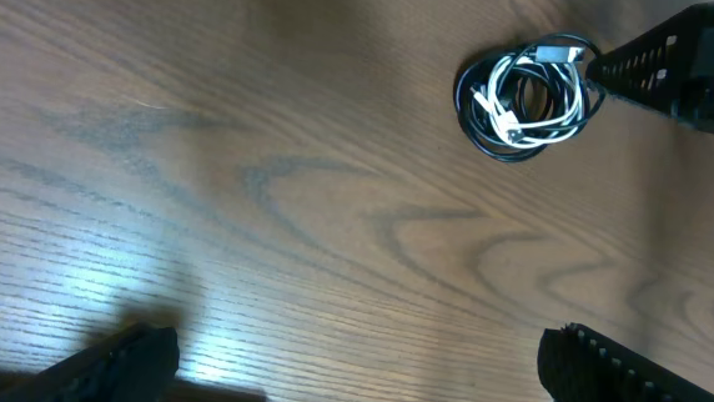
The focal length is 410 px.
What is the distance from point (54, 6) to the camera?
24.1 centimetres

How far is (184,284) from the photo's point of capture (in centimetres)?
28.0

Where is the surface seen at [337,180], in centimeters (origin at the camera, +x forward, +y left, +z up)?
(31.6, 1.5, 1.6)

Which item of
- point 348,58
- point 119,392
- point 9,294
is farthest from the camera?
point 348,58

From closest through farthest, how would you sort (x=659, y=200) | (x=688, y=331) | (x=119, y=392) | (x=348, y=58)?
(x=119, y=392) < (x=348, y=58) < (x=659, y=200) < (x=688, y=331)

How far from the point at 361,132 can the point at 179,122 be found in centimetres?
13.2

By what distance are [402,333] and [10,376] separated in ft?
0.889

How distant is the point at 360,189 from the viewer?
32.3cm

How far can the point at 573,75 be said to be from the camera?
0.332m

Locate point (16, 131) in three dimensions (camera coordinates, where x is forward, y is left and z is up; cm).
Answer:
(23.9, 20.1, 4.1)

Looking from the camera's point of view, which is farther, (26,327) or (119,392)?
(26,327)

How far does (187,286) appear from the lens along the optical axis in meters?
0.281

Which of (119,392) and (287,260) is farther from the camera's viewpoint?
(287,260)

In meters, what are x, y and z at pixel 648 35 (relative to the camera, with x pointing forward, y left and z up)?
(0.270, -0.197, 0.112)

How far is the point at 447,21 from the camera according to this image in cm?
34.3

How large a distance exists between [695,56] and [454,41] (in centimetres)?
16.9

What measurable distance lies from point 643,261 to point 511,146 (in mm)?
249

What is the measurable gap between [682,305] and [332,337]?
1.512 feet

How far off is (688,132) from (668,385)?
0.549m

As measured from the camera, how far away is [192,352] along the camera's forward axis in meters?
0.285

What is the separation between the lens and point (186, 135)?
274mm

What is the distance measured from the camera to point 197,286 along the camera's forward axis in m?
0.283

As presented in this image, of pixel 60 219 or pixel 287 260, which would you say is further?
pixel 287 260
